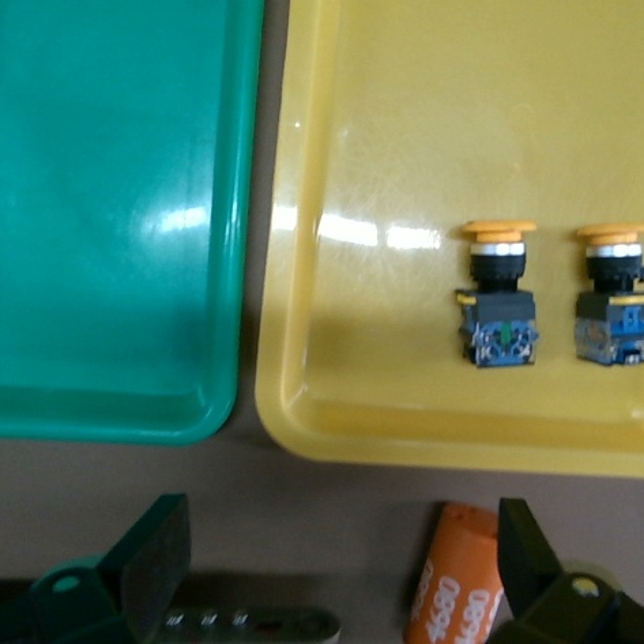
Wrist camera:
**where's the yellow tray located at (x=441, y=109) from the tool tip, lateral vertical and depth
A rough figure will do.**
right 4 centimetres, up 16 centimetres and forward 15 centimetres

**Should the hand be moved left or right to match up with the green tray located at (x=100, y=105)?**
left

**At what distance from the camera does the green tray located at (x=100, y=105) appear? A rough figure will do.**
27 centimetres

**wrist view, fingers at the green tray located at (x=100, y=105), up or down?**
up

